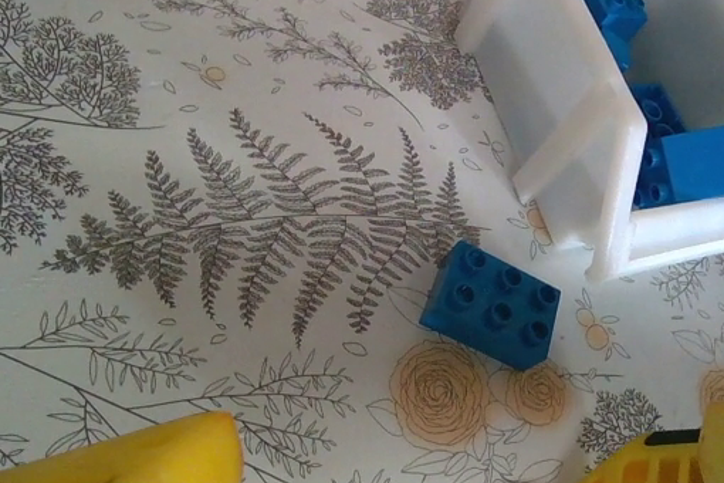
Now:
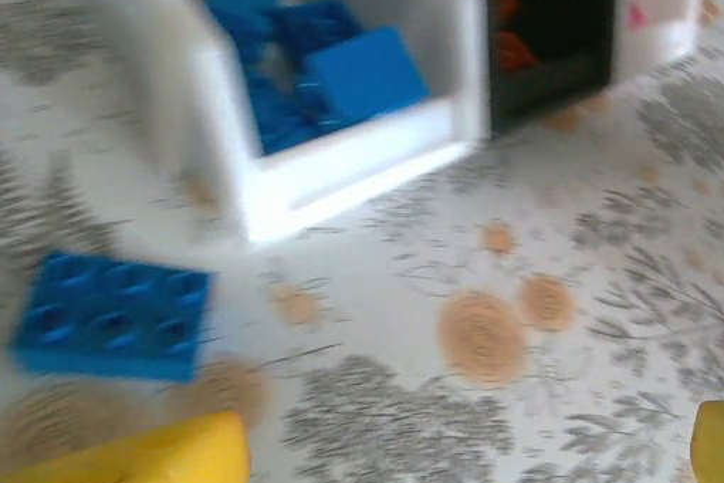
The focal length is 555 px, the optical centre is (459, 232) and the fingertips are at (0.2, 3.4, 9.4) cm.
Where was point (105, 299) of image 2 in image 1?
[498, 288]
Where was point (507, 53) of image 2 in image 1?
out of view
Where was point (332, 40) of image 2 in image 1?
[655, 120]
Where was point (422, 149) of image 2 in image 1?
out of view
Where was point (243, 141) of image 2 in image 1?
[630, 196]
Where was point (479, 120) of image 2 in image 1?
out of view
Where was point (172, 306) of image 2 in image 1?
[543, 308]
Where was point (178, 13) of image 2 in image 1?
[622, 92]
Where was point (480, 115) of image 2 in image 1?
out of view
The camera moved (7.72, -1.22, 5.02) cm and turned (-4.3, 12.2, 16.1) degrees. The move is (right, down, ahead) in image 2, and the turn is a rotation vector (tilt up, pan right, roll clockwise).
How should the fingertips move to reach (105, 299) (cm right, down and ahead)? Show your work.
Same point in image 1: (498, 288)
Lens distortion: small
Corrected for the turn = (498, 288) rotated by (4.3, -12.2, -16.1) degrees = (389, 250)
Shift in x = 389 − 105 = 284 px
Pixels from centre = 389 − 459 = -70 px
Depth = (focal length × move right − pixels from centre × move ahead) ÷ shift = (555 × 7.72 − (-70) × 5.02) ÷ 284 = (4284.6 − (-351.4)) ÷ 284 = 4636 ÷ 284 = 16.3 cm
Right of the camera = (x − centre x) × depth ÷ focal length = (105 − 459) × 16.3 ÷ 555 = -10.4 cm
Down from the camera = (y − centre y) × depth ÷ focal length = (299 − 232) × 16.3 ÷ 555 = 2.0 cm
From the fingertips = (right, down, depth) − fingertips = (-10.4, 2.0, 16.3) − (0.2, 3.4, 9.4) = (-10.6, -1.4, 6.9) cm
Would closing now pinch that exact spot? no
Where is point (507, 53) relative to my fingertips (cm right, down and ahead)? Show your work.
Same point in image 1: out of view, so can't triangulate
Estimated depth ≈ 31.1 cm
Right of the camera = (x − centre x) × depth ÷ focal length = (507 − 459) × 31.1 ÷ 555 = 2.7 cm
Down from the camera = (y − centre y) × depth ÷ focal length = (53 − 232) × 31.1 ÷ 555 = -10.0 cm
From the fingertips = (right, down, depth) − fingertips = (2.7, -10.0, 31.1) − (0.2, 3.4, 9.4) = (2.5, -13.4, 21.7) cm
Would closing now pinch that exact spot? no
